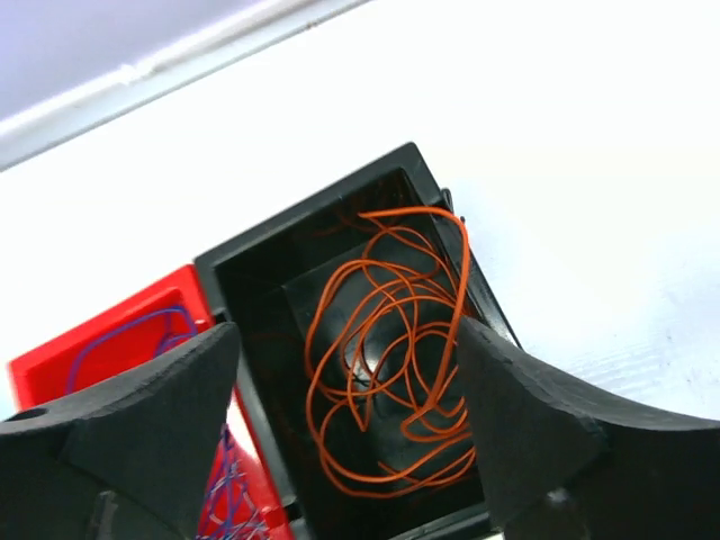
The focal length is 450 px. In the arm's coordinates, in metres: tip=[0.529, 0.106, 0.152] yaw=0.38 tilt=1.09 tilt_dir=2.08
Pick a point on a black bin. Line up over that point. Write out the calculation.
Black bin: at (263, 278)
Where the gripper would land: (403, 344)
Error right in the picture ≈ -0.072 m
Error up in the picture ≈ 0.036 m
Picture right, in the arm's axes = (cos(yaw), sin(yaw)) = (cos(0.38), sin(0.38)) = (0.929, 0.371)
Picture up, in the arm's axes = (-sin(yaw), cos(yaw)) = (-0.371, 0.929)
Move = error right × picture right + error up × picture up = -0.072 × (0.929, 0.371) + 0.036 × (-0.371, 0.929) = (-0.080, 0.007) m
New position = tip + move = (0.529, 0.106) + (-0.080, 0.007) = (0.449, 0.113) m
Length of the move = √((-0.080)² + 0.007²) = 0.080 m
Already lined up (within 0.02 m)? 0.080 ≥ 0.02, so no
